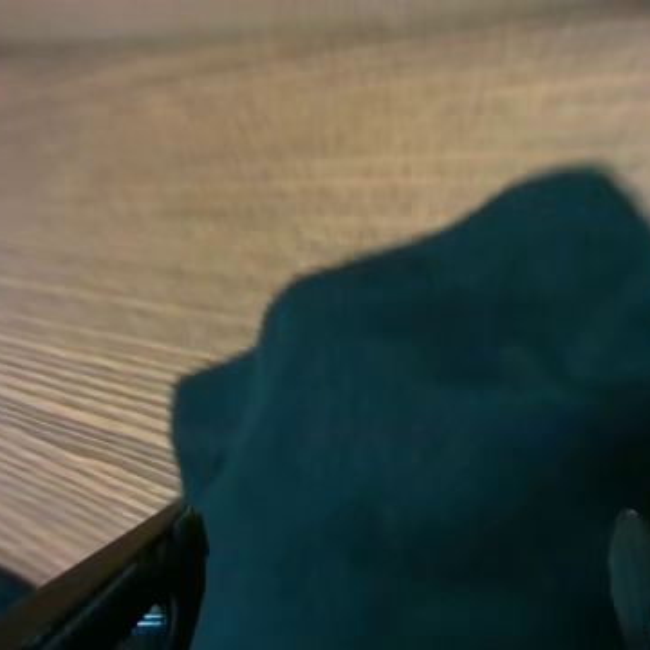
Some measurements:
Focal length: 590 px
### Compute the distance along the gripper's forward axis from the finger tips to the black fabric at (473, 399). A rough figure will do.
About 60 mm

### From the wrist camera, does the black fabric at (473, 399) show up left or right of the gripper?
Right

